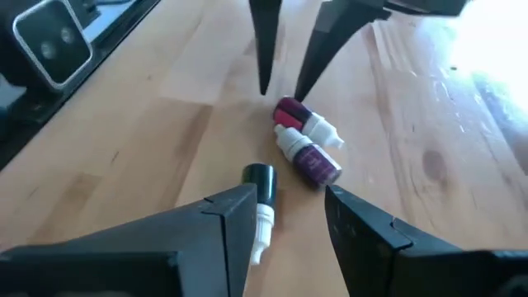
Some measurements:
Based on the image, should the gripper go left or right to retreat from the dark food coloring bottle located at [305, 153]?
left
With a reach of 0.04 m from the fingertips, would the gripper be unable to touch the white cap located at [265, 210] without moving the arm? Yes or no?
no
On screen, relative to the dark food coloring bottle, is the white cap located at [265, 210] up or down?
down
